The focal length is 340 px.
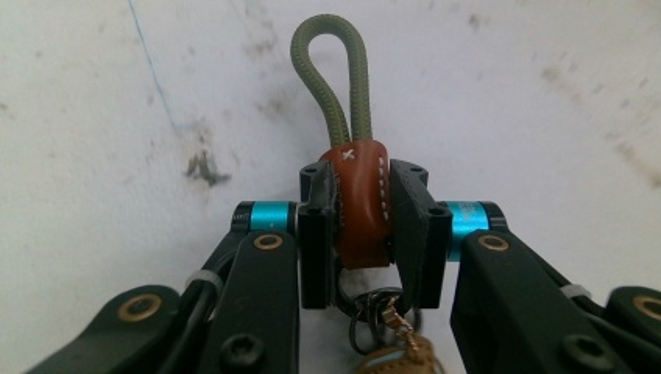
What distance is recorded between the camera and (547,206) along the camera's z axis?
5.52 inches

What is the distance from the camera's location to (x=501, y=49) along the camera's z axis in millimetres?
183

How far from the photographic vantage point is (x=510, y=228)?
0.134 meters

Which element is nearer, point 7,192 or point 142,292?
point 142,292

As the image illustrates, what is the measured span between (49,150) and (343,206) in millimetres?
124

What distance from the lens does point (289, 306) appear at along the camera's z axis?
56 mm

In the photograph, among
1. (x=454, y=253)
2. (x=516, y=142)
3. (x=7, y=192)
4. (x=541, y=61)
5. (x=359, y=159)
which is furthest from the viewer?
(x=541, y=61)

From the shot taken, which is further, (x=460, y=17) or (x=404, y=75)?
(x=460, y=17)

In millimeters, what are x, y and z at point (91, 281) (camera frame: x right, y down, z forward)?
(-81, 32, 114)

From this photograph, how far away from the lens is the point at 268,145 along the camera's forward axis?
0.144m

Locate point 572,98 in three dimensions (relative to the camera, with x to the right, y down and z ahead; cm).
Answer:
(12.3, -4.5, 17.0)

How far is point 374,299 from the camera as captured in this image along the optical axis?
0.321 feet

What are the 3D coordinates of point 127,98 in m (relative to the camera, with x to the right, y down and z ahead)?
(-0.090, -0.039, 0.149)

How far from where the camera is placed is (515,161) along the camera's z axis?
0.490 ft

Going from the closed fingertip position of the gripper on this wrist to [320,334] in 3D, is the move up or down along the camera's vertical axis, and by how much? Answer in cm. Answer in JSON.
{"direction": "down", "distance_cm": 4.2}

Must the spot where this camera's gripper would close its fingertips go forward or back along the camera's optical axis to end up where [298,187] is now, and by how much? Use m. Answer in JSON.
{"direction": "forward", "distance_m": 0.022}

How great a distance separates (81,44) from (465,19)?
20.1 centimetres

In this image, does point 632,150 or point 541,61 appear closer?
point 632,150

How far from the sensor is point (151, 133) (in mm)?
142

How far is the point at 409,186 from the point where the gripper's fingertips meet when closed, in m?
0.027

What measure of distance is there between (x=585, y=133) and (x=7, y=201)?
0.246m

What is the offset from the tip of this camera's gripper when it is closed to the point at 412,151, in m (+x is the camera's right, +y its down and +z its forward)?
(0.026, -0.023, 0.034)

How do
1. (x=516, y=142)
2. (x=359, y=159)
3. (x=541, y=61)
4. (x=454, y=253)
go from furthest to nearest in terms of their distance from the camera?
1. (x=541, y=61)
2. (x=516, y=142)
3. (x=359, y=159)
4. (x=454, y=253)

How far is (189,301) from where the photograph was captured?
0.208 ft

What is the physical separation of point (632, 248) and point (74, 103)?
0.241m

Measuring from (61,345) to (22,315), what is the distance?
17 millimetres

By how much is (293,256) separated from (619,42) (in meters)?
0.234
